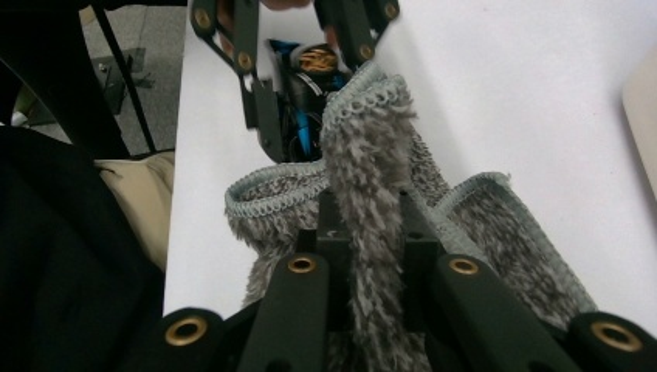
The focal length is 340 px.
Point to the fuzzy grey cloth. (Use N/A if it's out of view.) x=372, y=172
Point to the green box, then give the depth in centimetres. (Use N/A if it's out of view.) N/A
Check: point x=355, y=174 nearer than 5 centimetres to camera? No
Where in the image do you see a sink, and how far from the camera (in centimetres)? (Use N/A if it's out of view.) N/A
